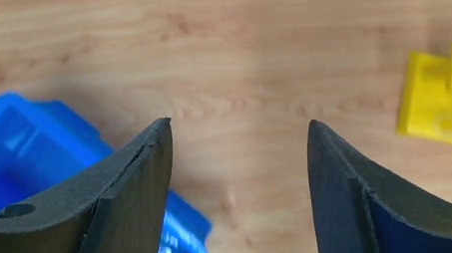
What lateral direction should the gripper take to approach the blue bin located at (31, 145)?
left

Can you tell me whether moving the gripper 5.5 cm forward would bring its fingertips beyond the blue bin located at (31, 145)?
Nope.

